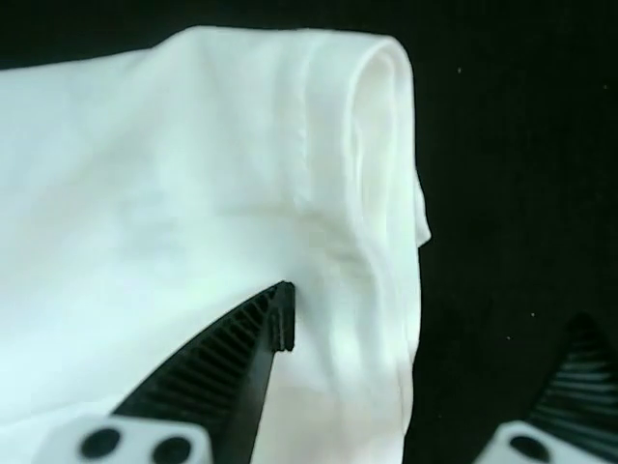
Prompt: How far is point 108,436 from me, looking through this camera? Measure in cm. Answer in JSON.
Response: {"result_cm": 7.5}

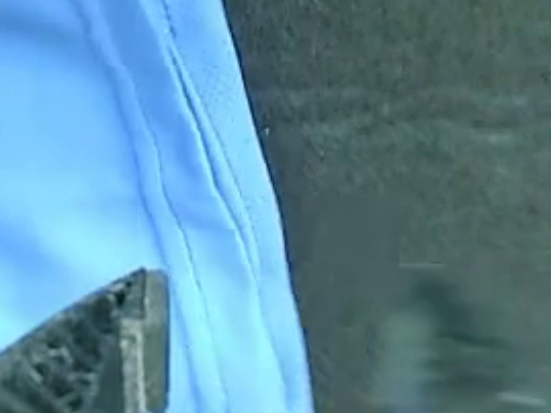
Prompt: How far is point 367,230 from me, looking through this camera? Measure in cm. Answer in JSON.
Response: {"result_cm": 21.5}

